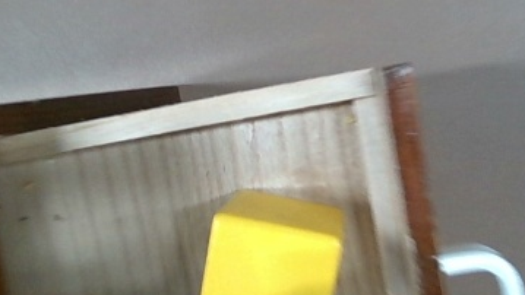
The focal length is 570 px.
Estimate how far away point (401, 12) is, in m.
0.354
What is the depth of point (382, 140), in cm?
18.7
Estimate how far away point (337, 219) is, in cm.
20.2
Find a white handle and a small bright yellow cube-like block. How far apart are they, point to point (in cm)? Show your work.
White handle: pixel (477, 259), depth: about 22.3 cm
Small bright yellow cube-like block: pixel (275, 246), depth: about 18.8 cm
Gap in the image plane: about 7.8 cm
Depth gap = 22.3 - 18.8 = 3.5 cm
Total distance = sqrt(gap in the image plane^2 + depth gap^2) = sqrt(7.8^2 + 3.5^2) = 8.5 cm
